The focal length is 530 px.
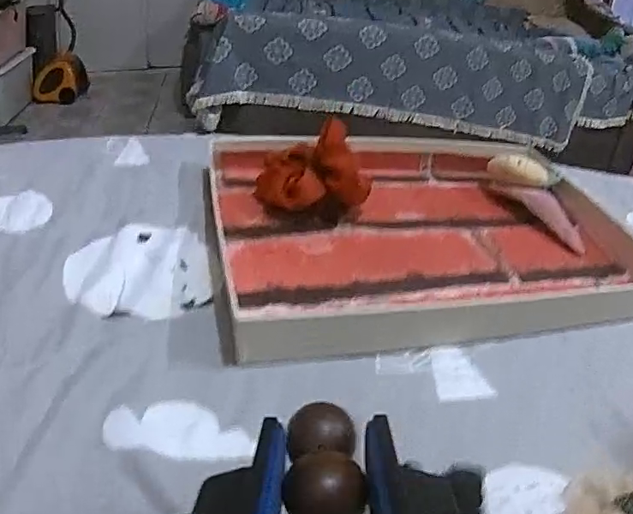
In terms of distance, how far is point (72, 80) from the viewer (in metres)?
2.719

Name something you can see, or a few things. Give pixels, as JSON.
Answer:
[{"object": "bracelet", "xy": [323, 485]}]

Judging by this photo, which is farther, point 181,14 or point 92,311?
point 181,14

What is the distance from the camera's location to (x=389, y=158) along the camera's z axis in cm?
49.5

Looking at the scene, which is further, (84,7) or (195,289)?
(84,7)

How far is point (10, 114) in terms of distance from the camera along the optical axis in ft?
8.120

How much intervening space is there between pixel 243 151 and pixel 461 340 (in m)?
0.257

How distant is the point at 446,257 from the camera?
1.262 ft

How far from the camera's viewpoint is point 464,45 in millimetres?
1540

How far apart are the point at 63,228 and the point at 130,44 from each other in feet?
10.857

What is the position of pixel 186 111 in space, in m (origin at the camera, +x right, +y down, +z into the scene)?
(-0.692, -0.781, 2.690)

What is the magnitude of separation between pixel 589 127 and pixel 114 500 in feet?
6.564

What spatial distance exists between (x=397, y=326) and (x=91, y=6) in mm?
3510

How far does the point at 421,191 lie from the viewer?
1.545ft

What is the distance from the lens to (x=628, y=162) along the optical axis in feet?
6.174

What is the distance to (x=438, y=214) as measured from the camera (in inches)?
17.32

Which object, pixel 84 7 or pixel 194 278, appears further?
pixel 84 7

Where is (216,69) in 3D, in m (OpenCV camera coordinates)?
(-0.287, -0.541, 1.437)
